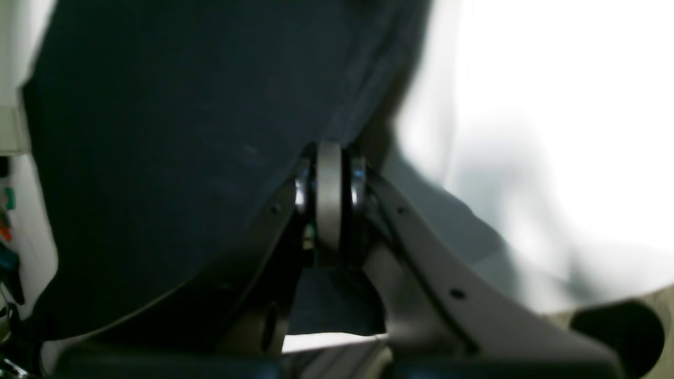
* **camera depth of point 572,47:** 14 centimeters
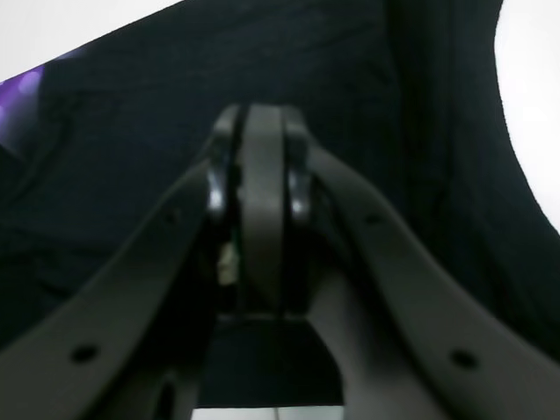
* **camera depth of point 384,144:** 21 centimeters
